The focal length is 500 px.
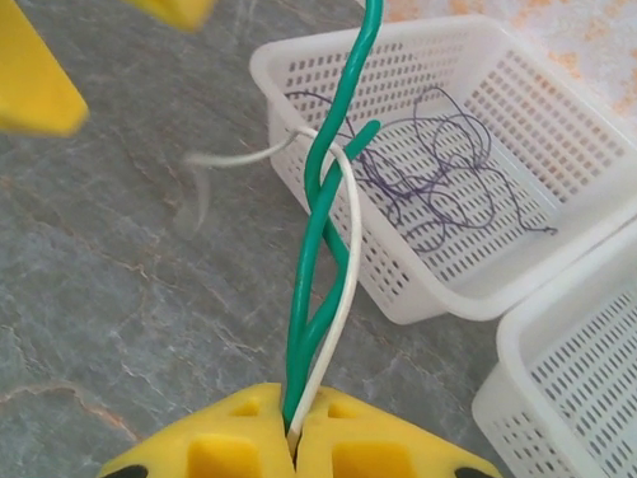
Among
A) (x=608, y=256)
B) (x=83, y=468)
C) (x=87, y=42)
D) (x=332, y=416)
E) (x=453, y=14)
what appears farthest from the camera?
(x=453, y=14)

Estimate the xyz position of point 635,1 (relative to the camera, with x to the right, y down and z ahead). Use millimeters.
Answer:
(297, -223, 467)

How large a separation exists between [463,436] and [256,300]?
181 millimetres

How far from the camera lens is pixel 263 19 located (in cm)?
59.5

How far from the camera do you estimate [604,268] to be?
390mm

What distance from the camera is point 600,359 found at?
1.466 feet

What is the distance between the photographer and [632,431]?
0.41 m

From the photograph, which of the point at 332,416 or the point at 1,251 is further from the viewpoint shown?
the point at 1,251

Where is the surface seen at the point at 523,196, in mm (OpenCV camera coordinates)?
(222, -47, 546)

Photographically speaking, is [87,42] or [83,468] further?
[87,42]

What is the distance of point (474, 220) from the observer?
498mm

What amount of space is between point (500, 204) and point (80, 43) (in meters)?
0.45

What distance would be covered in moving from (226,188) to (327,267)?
11.0 cm

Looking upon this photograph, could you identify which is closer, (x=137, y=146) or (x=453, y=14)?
(x=137, y=146)

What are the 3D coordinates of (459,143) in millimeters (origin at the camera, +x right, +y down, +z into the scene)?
(159, -109, 565)

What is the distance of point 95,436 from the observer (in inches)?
11.39

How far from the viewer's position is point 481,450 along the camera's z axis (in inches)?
14.40

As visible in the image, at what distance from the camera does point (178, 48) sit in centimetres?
51.2

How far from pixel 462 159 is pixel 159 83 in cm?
32.8

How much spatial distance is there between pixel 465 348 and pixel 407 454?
1.196ft

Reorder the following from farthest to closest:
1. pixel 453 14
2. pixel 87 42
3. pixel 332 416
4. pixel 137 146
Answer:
pixel 453 14 → pixel 87 42 → pixel 137 146 → pixel 332 416

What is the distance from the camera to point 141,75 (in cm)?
47.2

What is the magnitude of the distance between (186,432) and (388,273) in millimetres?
289
